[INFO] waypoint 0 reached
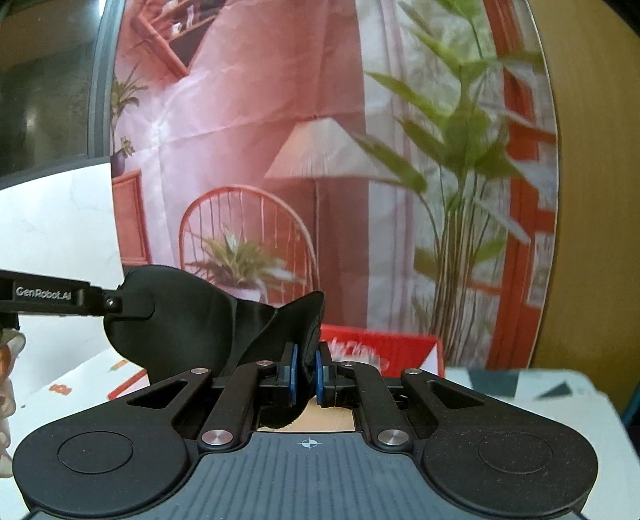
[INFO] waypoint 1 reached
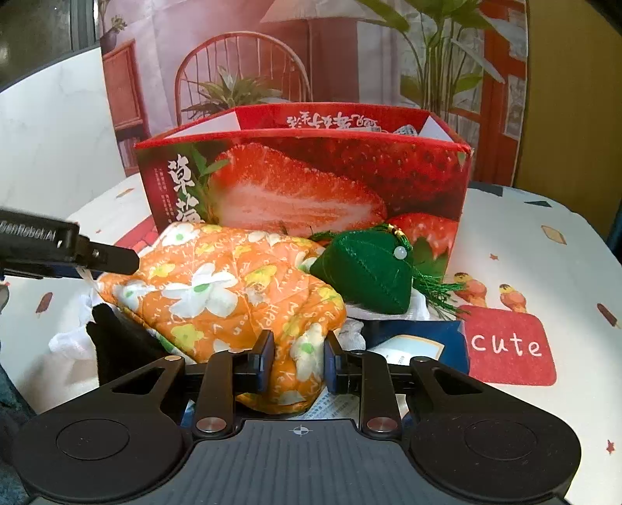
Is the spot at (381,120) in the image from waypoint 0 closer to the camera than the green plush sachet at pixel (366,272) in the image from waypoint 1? no
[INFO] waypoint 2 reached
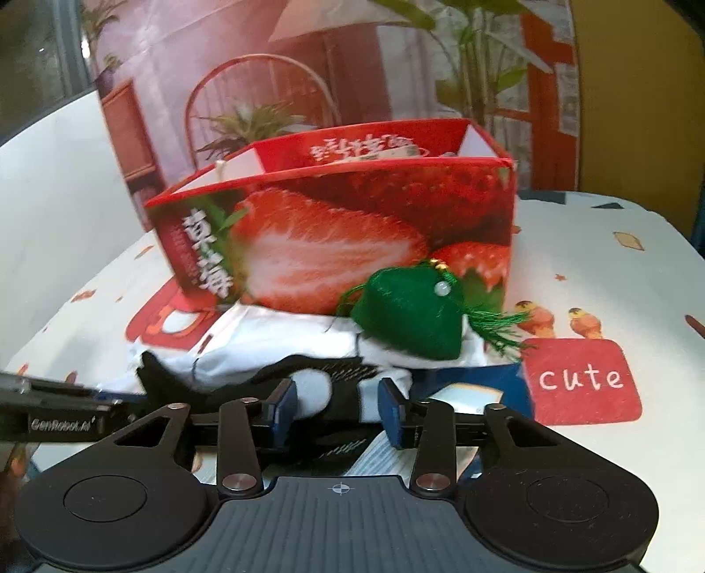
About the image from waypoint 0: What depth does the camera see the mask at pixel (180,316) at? 17.6cm
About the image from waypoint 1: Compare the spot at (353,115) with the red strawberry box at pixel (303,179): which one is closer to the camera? the red strawberry box at pixel (303,179)
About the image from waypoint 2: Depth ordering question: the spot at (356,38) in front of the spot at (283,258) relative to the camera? no
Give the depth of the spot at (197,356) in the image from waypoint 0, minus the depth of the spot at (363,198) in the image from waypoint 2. -3.9cm
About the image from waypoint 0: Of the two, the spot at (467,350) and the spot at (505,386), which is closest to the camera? the spot at (505,386)
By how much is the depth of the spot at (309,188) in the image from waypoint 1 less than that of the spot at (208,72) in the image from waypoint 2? 36.6cm
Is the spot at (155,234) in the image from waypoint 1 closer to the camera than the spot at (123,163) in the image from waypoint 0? yes
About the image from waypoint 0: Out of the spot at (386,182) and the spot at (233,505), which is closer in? the spot at (233,505)
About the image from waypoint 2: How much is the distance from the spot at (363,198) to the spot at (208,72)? 69.5cm
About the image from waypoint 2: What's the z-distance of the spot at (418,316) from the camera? 17.7cm
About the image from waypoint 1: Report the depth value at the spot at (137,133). 80.1cm
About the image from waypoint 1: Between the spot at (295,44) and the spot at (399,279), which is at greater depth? the spot at (295,44)
